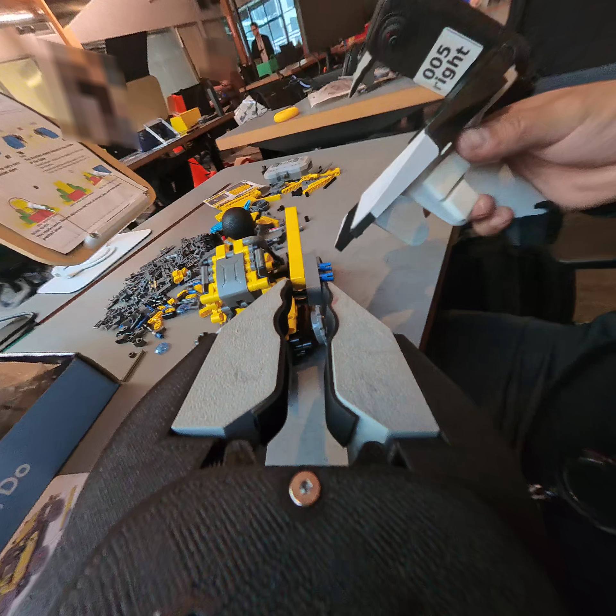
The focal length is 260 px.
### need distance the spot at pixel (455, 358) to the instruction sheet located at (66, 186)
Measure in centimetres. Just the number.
70.1

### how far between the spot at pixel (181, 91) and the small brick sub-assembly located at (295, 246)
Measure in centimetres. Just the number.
500.5

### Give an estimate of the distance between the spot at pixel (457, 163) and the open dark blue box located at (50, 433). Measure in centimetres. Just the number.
36.9

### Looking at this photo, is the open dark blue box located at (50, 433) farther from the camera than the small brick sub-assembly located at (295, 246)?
Yes.

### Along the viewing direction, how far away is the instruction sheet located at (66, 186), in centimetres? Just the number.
47.8

